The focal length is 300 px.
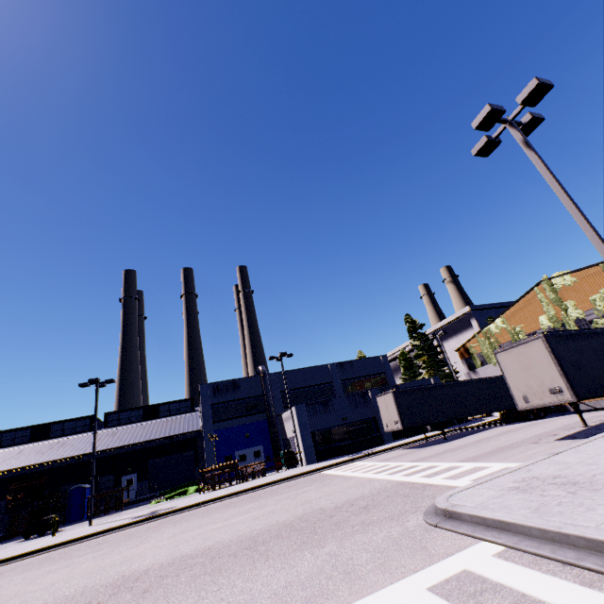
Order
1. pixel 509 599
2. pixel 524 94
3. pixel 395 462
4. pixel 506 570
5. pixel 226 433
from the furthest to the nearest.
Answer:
pixel 226 433, pixel 395 462, pixel 524 94, pixel 506 570, pixel 509 599

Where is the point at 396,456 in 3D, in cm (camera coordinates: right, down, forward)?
(633, 1030, 2016)

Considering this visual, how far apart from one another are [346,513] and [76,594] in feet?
26.1

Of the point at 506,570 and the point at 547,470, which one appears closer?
the point at 506,570

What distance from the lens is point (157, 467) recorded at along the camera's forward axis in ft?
117

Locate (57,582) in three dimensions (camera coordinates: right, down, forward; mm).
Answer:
(-8128, 9319, 10023)

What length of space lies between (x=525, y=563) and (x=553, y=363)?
10436 mm

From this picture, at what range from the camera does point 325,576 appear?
593 centimetres

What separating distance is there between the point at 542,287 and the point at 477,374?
11.5m

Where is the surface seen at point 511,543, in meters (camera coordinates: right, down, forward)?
(3.67, 4.24, 5.30)

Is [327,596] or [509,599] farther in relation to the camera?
[327,596]

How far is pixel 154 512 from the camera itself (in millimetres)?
19344

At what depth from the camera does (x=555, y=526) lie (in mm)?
5027

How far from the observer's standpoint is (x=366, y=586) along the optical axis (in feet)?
17.0

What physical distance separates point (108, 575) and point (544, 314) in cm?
3325

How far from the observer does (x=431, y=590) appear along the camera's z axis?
4.64 meters

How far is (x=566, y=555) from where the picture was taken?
4.55 meters

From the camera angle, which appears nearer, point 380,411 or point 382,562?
point 382,562

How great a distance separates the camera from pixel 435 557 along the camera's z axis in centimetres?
561

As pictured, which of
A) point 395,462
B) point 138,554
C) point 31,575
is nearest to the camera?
point 138,554

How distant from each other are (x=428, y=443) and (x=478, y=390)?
21.1ft

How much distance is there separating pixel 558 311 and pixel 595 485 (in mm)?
24922

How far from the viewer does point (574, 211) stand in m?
8.12
